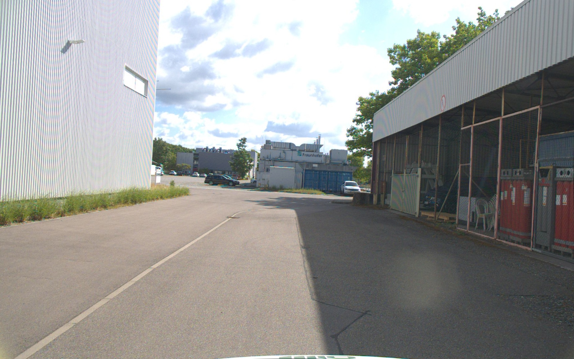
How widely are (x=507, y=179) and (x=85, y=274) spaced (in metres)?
10.8

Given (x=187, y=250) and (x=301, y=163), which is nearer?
(x=187, y=250)

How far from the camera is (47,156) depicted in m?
17.7

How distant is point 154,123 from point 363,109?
16.3 metres

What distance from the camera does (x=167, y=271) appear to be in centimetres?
779

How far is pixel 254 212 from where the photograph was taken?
21.2 m

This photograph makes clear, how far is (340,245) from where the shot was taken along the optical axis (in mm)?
11430

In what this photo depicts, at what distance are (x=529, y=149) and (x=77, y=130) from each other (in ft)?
57.1

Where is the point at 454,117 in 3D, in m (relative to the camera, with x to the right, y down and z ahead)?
(9.56, -3.28, 28.31)

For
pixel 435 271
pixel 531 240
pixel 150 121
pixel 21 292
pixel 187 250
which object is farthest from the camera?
pixel 150 121

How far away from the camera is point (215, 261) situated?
28.8 feet

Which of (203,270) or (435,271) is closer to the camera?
(203,270)

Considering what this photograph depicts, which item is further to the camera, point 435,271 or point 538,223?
point 538,223

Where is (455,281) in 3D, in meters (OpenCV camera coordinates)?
(2.57, 1.56, 7.59)

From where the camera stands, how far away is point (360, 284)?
7.09 metres

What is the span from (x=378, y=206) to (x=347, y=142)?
13.6 m

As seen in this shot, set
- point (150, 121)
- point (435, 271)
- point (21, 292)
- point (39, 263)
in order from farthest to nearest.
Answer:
point (150, 121) > point (435, 271) > point (39, 263) > point (21, 292)

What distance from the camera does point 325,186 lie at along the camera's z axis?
59.9m

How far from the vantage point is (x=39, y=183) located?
17323 millimetres

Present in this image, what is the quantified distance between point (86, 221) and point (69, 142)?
23.2 feet

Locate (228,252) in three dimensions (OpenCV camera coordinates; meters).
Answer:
(-1.28, 1.47, 9.82)

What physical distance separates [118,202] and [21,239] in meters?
8.47

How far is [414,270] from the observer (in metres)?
8.40
